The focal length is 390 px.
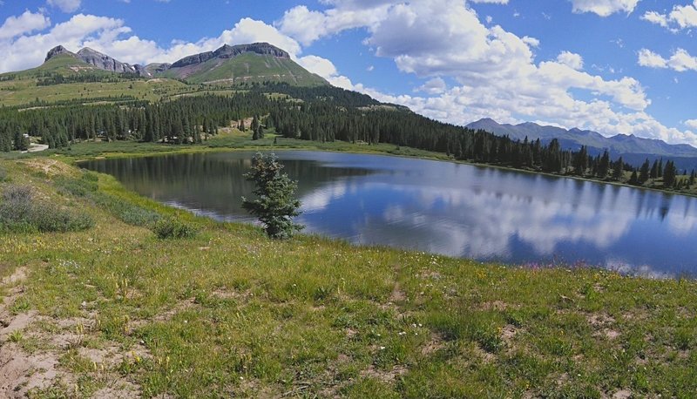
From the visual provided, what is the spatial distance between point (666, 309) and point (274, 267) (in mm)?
12678

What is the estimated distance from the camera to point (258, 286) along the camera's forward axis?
41.2ft

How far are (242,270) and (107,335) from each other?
5.02 m

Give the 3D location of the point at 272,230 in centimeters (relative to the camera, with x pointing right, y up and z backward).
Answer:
(-589, -239, -3025)

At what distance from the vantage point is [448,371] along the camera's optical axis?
8344 millimetres

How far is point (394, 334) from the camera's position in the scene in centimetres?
988

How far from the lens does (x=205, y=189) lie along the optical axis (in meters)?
70.1

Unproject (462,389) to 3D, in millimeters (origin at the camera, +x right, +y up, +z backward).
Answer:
(2232, -3738, -7691)

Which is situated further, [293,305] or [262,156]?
[262,156]

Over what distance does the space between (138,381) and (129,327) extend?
233 centimetres

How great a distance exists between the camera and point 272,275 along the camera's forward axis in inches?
516

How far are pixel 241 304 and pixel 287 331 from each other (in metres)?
2.22

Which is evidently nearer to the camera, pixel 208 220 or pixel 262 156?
pixel 262 156

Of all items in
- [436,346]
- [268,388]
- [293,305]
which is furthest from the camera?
[293,305]

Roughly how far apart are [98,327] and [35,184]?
116 feet

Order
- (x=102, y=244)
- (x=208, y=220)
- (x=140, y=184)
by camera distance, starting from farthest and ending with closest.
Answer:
(x=140, y=184) > (x=208, y=220) > (x=102, y=244)

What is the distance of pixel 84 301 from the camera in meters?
10.8

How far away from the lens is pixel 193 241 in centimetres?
1959

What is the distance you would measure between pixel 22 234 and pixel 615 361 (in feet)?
76.7

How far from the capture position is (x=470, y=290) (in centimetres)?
1329

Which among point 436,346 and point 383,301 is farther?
point 383,301

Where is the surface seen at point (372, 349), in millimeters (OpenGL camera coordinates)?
(566, -3552, -9258)

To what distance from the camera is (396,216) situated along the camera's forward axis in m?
54.9
